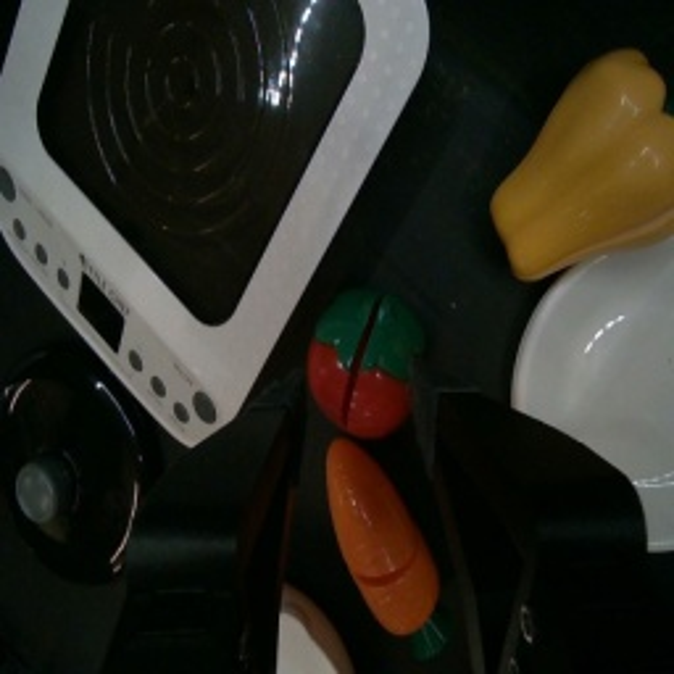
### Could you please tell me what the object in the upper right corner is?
A yellow toy pepper

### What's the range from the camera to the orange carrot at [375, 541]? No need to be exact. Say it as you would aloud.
one hundred eighty millimetres

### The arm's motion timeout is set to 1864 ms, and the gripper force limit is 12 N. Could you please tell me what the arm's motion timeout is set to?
1864 ms

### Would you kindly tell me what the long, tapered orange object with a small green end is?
It is a toy carrot.

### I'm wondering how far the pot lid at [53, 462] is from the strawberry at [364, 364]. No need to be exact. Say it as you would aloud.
one hundred eighty-six millimetres

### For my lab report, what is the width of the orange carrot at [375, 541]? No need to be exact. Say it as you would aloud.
thirty-one millimetres

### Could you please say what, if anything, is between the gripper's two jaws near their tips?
A red and green toy

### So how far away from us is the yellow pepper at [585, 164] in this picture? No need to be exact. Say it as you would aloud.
one hundred forty-one millimetres

